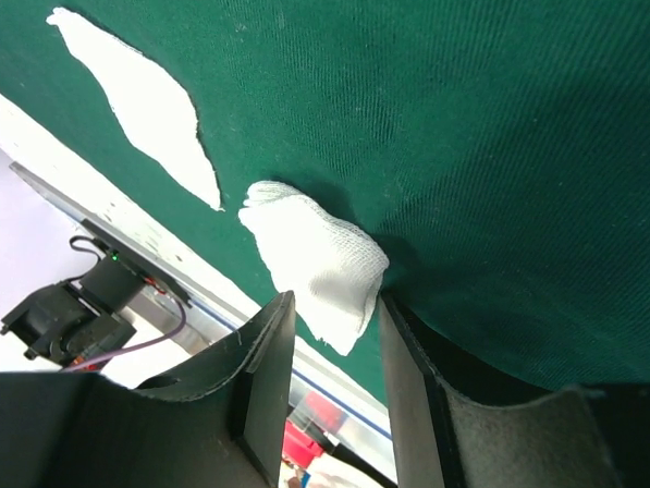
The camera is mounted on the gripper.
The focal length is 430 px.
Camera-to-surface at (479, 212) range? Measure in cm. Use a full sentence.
In camera coordinates, the surface at (479, 212) has a depth of 8.2 centimeters.
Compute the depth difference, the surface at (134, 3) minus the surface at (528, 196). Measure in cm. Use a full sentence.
Measured from the camera, the surface at (134, 3) sits behind the surface at (528, 196) by 3.2 centimeters.
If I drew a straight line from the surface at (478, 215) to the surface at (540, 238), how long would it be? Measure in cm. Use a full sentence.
In the real scene, the surface at (478, 215) and the surface at (540, 238) are separated by 1.2 centimeters, point to point.
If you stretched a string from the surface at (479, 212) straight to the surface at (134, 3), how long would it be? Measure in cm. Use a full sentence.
As the crow flies, the surface at (479, 212) to the surface at (134, 3) is 9.4 centimeters.
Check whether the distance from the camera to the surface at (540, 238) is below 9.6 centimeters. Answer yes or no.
Yes
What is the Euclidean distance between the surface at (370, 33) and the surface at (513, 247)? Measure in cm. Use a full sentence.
Going straight from the surface at (370, 33) to the surface at (513, 247) covers 4.8 centimeters.
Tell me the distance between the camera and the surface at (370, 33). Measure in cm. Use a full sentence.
The picture puts the surface at (370, 33) at a depth of 6.7 centimeters.
